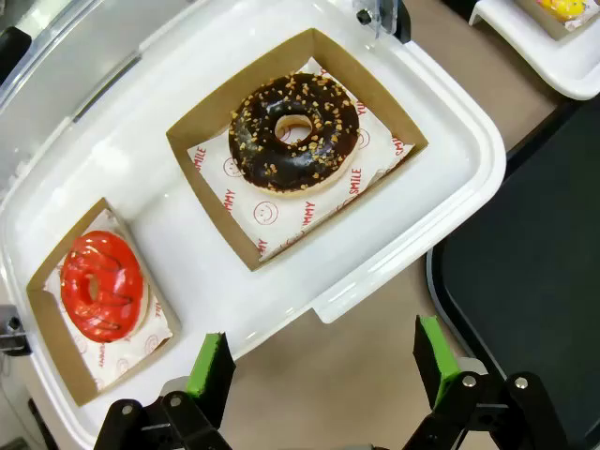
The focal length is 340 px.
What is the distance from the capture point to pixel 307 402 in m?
0.233

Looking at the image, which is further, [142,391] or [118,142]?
[118,142]

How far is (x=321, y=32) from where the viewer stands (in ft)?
0.764

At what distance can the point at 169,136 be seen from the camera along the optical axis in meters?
0.241

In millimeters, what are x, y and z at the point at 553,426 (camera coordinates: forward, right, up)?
(62, 69, -54)

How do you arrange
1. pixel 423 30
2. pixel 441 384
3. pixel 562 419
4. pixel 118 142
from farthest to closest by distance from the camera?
pixel 118 142
pixel 423 30
pixel 562 419
pixel 441 384

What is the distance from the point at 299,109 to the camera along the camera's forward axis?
0.741ft

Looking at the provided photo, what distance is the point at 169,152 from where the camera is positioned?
0.278 m

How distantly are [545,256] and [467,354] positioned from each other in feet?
0.320

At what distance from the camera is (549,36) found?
224 mm

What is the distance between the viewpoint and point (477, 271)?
22.4 centimetres

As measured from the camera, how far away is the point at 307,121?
0.233 m

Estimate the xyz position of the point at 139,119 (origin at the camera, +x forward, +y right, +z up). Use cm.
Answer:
(29.1, -15.4, 10.6)

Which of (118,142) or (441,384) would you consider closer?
(441,384)

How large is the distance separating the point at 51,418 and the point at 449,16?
0.618 meters

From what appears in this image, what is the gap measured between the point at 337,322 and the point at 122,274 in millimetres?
166

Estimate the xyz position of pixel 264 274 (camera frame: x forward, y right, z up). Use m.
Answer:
(0.248, -0.026, -0.032)

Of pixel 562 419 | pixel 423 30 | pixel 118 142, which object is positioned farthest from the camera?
pixel 118 142

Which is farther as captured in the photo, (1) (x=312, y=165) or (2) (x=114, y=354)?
(2) (x=114, y=354)

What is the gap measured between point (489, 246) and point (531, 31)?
0.701 feet

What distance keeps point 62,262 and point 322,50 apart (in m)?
0.302

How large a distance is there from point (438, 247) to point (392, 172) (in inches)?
2.47

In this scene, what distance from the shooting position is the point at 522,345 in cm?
20.9
